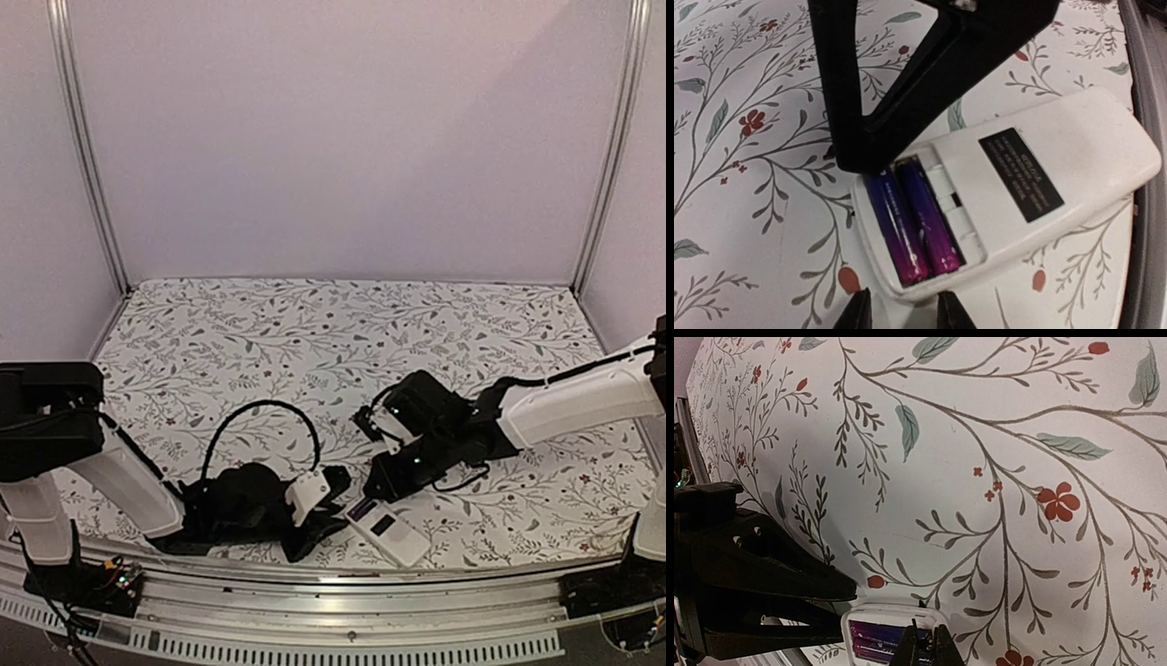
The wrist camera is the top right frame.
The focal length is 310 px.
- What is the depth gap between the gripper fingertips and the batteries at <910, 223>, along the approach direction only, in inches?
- Roughly 0.7 in ahead of the tips.
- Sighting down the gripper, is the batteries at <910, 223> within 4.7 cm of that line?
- yes
